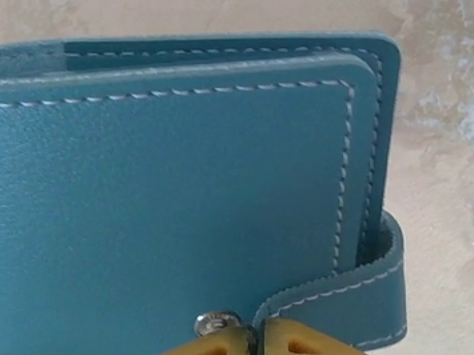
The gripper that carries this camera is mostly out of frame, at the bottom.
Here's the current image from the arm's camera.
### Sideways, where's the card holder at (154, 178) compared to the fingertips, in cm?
left 1.6cm

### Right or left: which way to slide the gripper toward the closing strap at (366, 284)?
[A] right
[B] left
[A] right

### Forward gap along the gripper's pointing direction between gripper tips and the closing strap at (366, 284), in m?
0.006m

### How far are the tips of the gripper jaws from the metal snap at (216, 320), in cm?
0.9cm

